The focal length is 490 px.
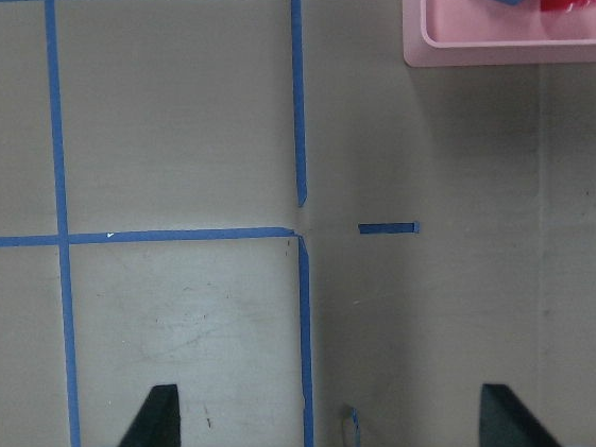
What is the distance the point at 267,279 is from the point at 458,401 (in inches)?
9.20

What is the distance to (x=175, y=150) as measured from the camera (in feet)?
1.60

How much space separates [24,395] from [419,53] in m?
0.51

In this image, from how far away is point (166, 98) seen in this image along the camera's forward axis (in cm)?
48.4

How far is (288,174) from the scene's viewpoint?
1.612ft

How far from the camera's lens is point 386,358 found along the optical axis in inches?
19.95

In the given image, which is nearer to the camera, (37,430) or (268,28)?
(268,28)

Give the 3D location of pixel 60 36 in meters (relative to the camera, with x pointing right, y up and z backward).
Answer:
(-0.234, 0.184, -0.478)

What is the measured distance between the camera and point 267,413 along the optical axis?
51.1 cm

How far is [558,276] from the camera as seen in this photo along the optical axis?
19.74 inches

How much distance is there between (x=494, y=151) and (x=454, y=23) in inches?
5.15

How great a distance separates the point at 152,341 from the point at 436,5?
1.433 feet

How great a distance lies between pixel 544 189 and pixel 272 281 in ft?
0.94

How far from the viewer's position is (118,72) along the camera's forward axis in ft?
1.58

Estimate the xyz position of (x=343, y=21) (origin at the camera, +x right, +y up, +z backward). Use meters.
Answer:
(0.045, 0.198, -0.480)

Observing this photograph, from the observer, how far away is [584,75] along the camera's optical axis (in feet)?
1.59

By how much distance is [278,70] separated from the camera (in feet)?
1.58

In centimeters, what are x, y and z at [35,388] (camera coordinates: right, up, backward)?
(-27.0, -16.9, -50.7)

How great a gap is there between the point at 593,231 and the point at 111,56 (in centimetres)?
51.2
